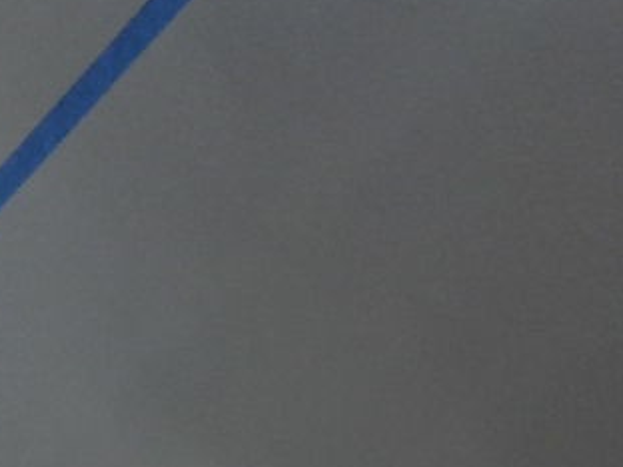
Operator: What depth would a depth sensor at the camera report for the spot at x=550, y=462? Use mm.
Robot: 237 mm
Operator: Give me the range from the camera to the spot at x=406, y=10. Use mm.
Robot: 252 mm
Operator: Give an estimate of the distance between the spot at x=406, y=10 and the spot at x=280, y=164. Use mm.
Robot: 56 mm
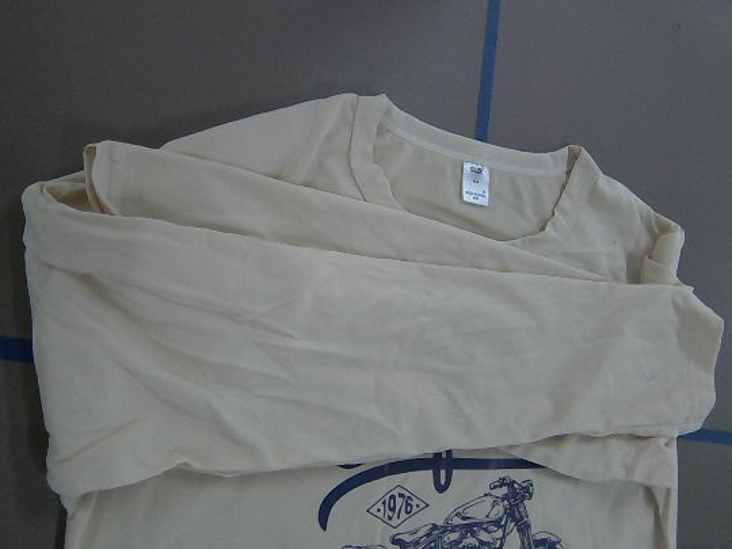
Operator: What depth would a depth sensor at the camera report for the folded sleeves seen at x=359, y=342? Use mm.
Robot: 347 mm
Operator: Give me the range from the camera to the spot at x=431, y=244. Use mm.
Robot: 379 mm
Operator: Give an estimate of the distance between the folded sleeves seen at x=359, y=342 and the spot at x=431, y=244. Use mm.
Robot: 77 mm
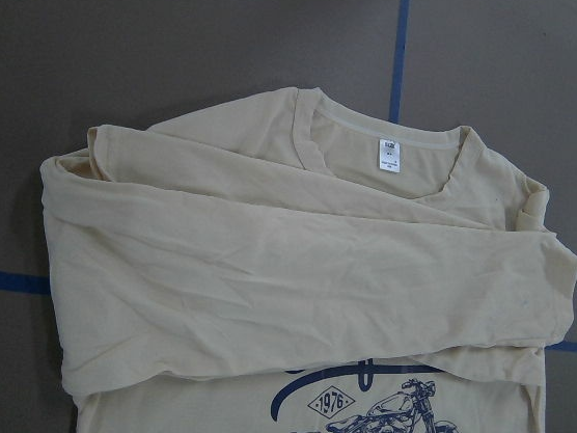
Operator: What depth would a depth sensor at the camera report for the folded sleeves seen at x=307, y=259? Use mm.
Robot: 352 mm
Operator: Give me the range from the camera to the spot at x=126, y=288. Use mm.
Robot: 293 mm
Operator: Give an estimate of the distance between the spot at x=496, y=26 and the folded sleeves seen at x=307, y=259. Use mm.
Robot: 322 mm
